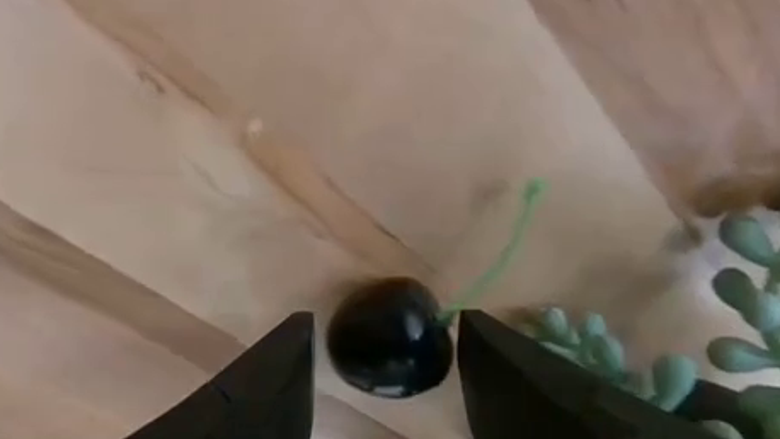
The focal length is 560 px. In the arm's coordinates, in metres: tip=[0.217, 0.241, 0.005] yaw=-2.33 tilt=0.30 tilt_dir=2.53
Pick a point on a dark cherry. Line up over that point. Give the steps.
Dark cherry: pixel (385, 337)
Where the gripper would land: (391, 323)
Gap right in the picture ≈ -0.001 m
Gap up in the picture ≈ -0.001 m
Picture right, in the arm's axes = (cos(yaw), sin(yaw)) = (cos(-2.33), sin(-2.33)) = (-0.688, -0.725)
Picture up, in the arm's axes = (-sin(yaw), cos(yaw)) = (0.725, -0.688)
Move = gap right * picture right + gap up * picture up = -0.001 * (-0.688, -0.725) + (-0.001) * (0.725, -0.688) = (0.000, 0.001) m
Goal = tip + move = (0.217, 0.241) + (0.000, 0.001) = (0.217, 0.242) m
Length of the move = sqrt(0.000^2 + 0.001^2) = 0.001 m
Already lined up (within 0.02 m)? 0.001 < 0.02, so yes
